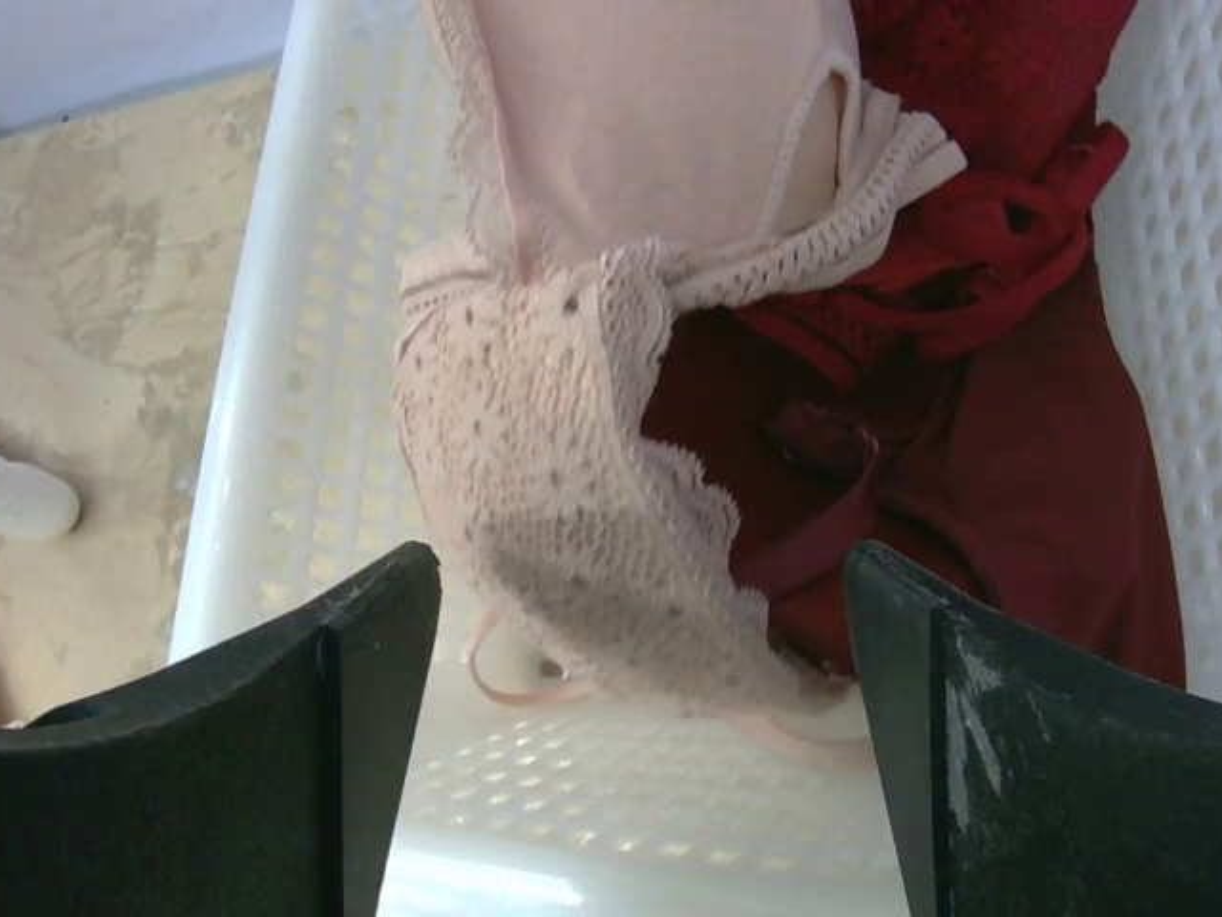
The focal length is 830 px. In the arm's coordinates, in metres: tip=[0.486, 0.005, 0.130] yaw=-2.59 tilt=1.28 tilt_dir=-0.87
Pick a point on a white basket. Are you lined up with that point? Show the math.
White basket: at (585, 810)
Spot straight below the gripper: (640, 556)
Gap right in the image ≈ -0.033 m
Gap up in the image ≈ -0.044 m
Image right, in the arm's axes = (cos(yaw), sin(yaw)) = (cos(-2.59), sin(-2.59)) = (-0.852, -0.524)
Image up, in the arm's axes = (-sin(yaw), cos(yaw)) = (0.524, -0.852)
Move = gap right × image right + gap up × image up = -0.033 × (-0.852, -0.524) + (-0.044) × (0.524, -0.852) = (0.005, 0.055) m
New position = tip + move = (0.486, 0.005) + (0.005, 0.055) = (0.491, 0.060) m
Distance to move = √(0.005² + 0.055²) = 0.055 m
Lined up (within 0.02 m)? 0.055 ≥ 0.02, so no
